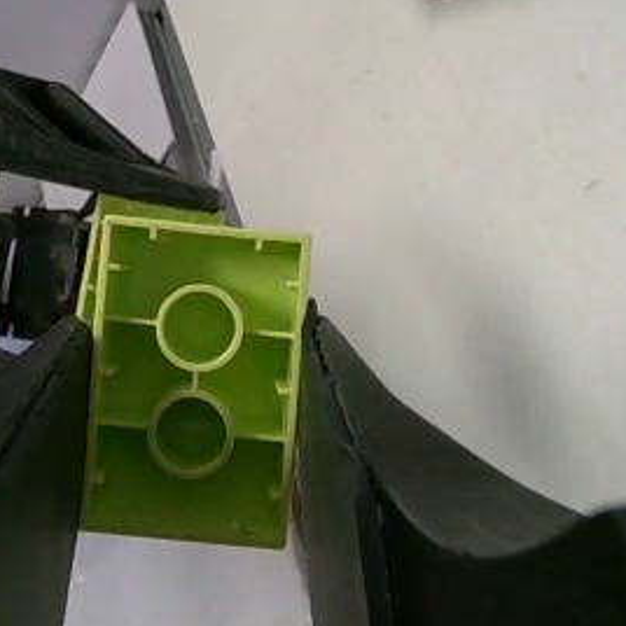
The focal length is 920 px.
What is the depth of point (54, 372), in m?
0.114
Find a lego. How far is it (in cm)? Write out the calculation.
Location: (202, 302)
Edges: (179, 537), (205, 225)
Size in the image = √((205 − 179)² + (537 − 225)²) = 313 px
Real size ≈ 4.7 cm
Depth = focal length × real size ÷ size in the image = 920 × 4.7 ÷ 313 = 13.8 cm
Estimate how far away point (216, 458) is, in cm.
13.5
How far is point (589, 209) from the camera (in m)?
0.367
